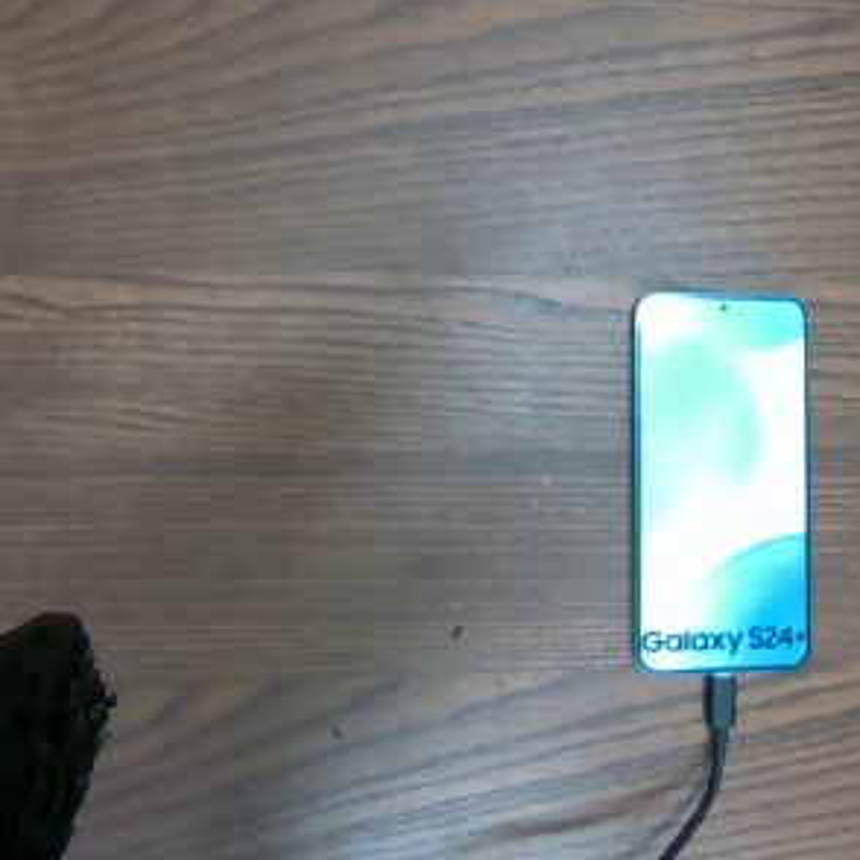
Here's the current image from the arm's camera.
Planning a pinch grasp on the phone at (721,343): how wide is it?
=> 7.4 cm.
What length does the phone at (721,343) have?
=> 15.7 cm.
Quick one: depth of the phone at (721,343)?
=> 40.1 cm.
